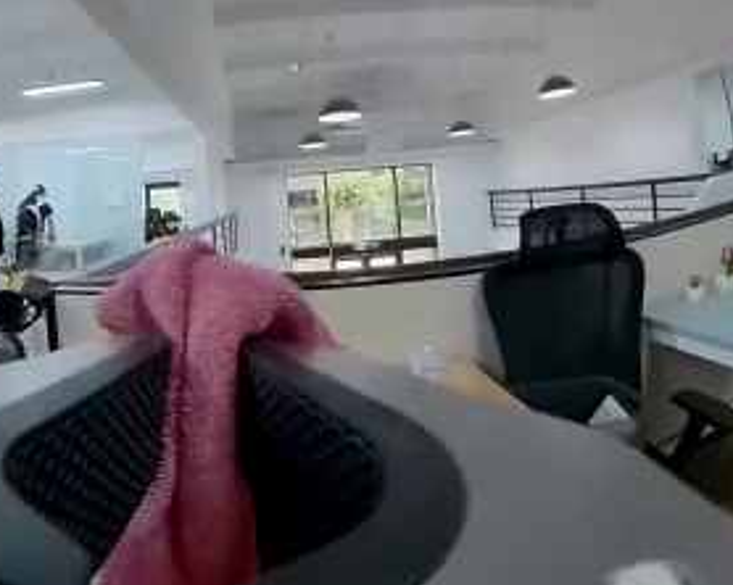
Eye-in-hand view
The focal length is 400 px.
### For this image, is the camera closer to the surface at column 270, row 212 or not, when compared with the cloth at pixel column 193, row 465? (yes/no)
No.

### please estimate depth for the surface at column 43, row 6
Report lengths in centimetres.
Roughly 241.5 centimetres.

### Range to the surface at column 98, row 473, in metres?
It's roughly 0.080 metres from the lens.

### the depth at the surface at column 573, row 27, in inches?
The surface at column 573, row 27 sits about 217.8 inches away.

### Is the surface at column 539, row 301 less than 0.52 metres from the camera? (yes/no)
No.

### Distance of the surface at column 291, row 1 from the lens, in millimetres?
3794 millimetres or so.

